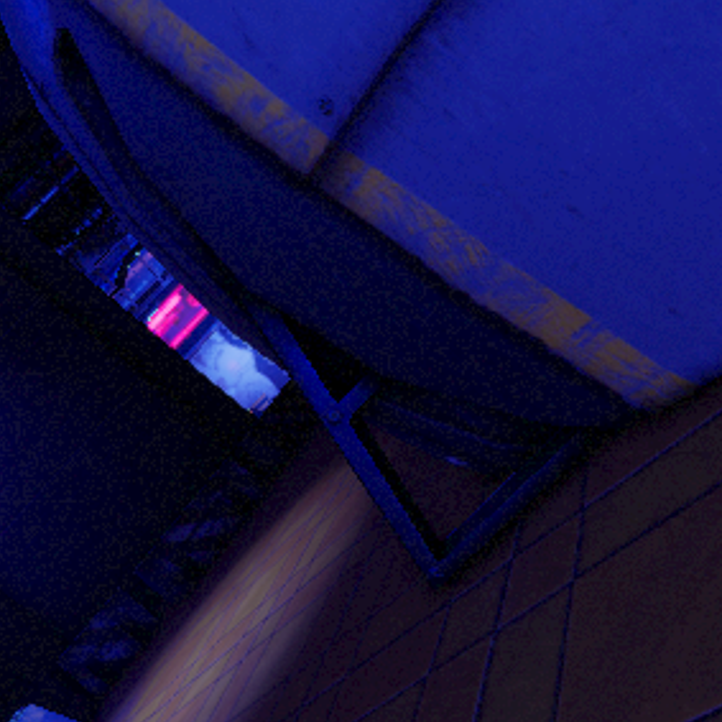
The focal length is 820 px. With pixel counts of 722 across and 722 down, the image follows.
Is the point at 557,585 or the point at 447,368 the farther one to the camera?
the point at 447,368

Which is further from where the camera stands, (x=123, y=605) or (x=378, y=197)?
(x=123, y=605)

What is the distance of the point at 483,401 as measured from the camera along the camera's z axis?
147 inches

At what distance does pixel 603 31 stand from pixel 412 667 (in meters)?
2.78

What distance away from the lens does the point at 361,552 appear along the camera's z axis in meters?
5.99

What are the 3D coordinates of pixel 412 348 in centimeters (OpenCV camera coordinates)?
(23, -5, 354)

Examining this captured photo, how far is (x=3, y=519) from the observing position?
1588 cm

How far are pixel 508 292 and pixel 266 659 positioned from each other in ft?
13.4

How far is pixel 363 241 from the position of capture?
321 centimetres

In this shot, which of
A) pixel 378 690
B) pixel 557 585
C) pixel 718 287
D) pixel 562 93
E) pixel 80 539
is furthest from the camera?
pixel 80 539

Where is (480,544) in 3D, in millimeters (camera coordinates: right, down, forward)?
(607, 919, 4018)

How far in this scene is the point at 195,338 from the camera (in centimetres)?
3713

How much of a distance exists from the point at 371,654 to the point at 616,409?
1868 millimetres

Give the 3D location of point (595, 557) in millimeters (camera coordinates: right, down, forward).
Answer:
(895, 747, 3028)

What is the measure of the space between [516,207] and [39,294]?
15257 mm

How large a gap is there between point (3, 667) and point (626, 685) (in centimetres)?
1170

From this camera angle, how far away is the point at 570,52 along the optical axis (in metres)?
2.46

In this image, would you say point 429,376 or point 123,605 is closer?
point 429,376

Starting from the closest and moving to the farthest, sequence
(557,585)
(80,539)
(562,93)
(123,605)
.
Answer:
(562,93), (557,585), (123,605), (80,539)

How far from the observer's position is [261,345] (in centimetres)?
444

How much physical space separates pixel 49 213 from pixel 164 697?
1617 cm

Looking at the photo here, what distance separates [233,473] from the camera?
575 inches

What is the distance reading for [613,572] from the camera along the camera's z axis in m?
2.84
